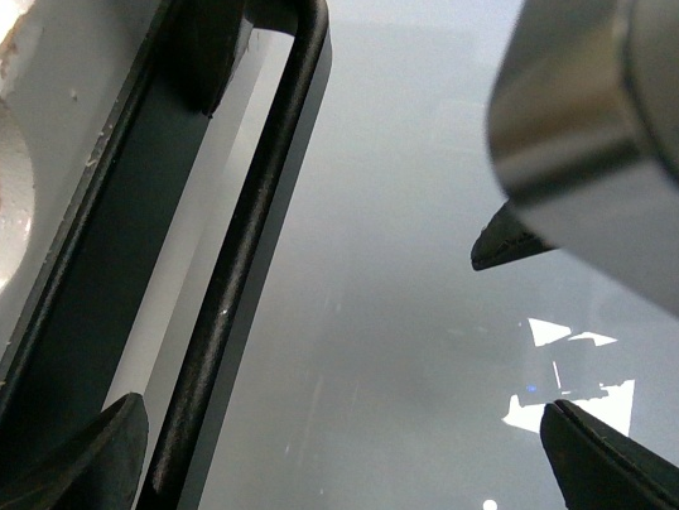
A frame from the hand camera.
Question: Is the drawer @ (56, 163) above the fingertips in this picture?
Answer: yes

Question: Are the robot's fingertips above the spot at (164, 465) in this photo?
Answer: yes

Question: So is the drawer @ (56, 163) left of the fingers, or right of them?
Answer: left

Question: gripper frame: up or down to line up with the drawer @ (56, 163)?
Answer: up

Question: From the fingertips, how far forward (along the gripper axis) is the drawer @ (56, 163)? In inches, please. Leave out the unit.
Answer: 0.5

